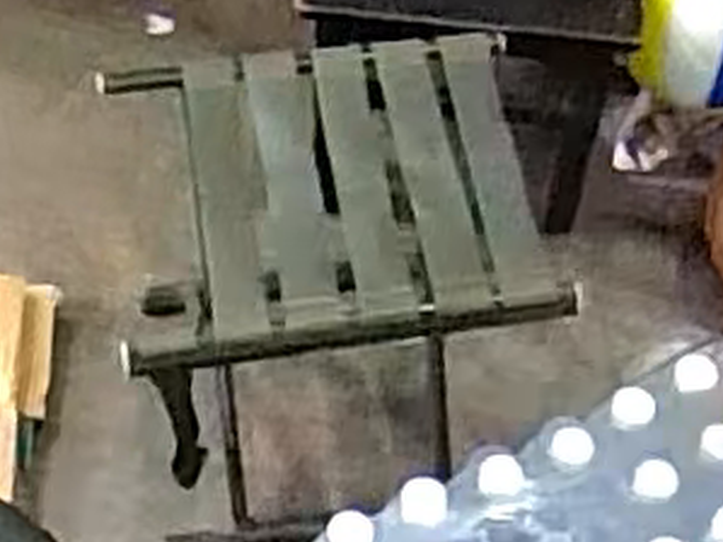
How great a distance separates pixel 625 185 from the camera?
1544mm

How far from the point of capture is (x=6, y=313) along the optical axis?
4.393 feet

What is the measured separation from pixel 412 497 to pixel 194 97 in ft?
1.222

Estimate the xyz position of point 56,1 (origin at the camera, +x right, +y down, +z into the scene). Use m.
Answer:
(-0.364, -0.321, 1.671)

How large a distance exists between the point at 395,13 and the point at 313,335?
378 millimetres

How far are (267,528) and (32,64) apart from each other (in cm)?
64.9

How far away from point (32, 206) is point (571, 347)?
579 mm

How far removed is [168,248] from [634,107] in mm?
554

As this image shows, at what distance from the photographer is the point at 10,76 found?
5.236 feet

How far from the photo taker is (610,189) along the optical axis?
1552 millimetres

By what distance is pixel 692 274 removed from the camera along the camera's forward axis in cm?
146.1

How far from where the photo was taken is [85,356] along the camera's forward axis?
1.398 m

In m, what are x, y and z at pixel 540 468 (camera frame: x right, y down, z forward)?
(0.140, 0.155, 1.096)

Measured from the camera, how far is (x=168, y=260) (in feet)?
4.800

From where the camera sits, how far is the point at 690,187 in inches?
60.11

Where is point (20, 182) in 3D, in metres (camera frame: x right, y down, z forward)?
(-0.363, -0.094, 1.484)

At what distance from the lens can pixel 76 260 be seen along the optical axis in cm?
143.7

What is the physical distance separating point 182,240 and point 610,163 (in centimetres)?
47.9
